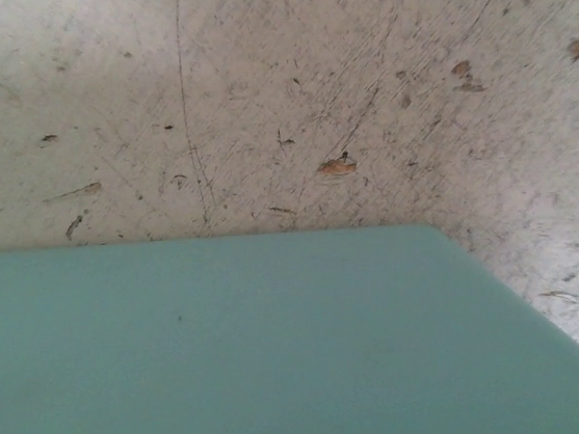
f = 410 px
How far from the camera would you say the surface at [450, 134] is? It's 86 millimetres away.
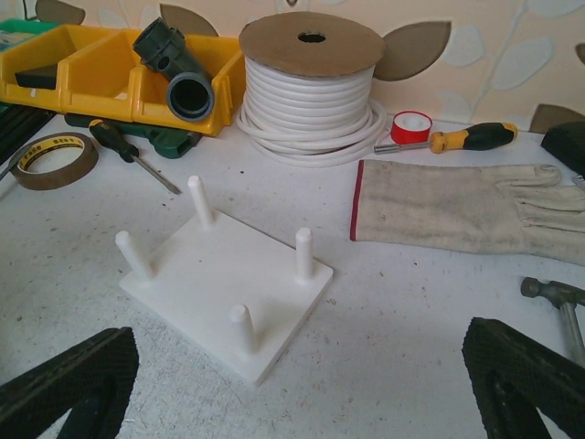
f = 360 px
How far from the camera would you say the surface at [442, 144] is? It's 445 millimetres away.
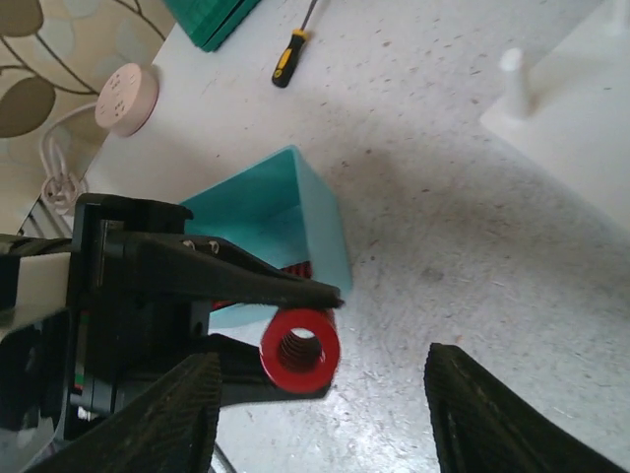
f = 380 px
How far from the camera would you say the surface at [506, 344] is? It's 237 millimetres away.
